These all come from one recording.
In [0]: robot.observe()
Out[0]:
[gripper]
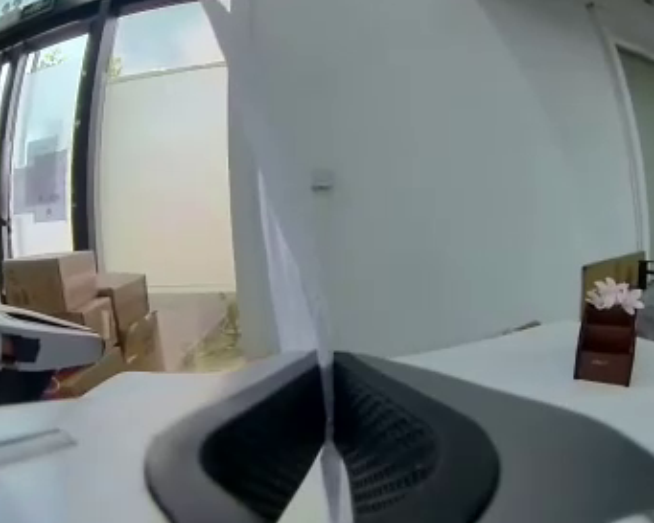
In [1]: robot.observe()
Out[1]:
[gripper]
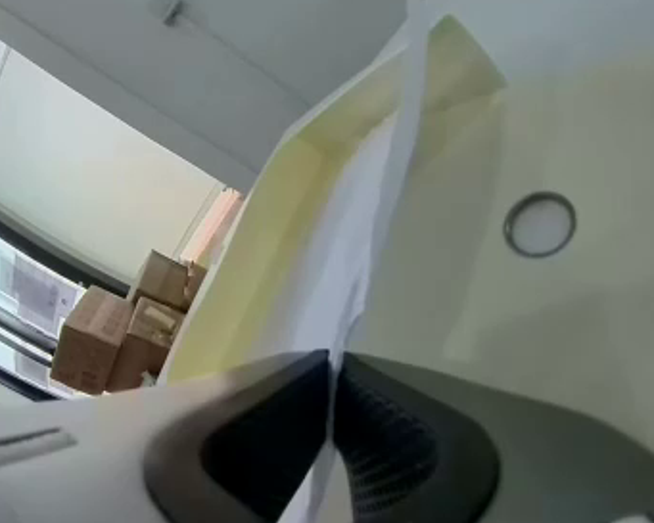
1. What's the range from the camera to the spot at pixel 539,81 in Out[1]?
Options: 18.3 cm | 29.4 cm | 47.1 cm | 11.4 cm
11.4 cm
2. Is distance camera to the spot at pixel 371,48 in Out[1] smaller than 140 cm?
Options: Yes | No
Yes
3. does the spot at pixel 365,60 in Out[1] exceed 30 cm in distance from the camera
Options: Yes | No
Yes
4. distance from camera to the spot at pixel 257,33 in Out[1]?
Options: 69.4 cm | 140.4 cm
69.4 cm
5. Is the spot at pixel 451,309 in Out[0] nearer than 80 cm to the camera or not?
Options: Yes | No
No
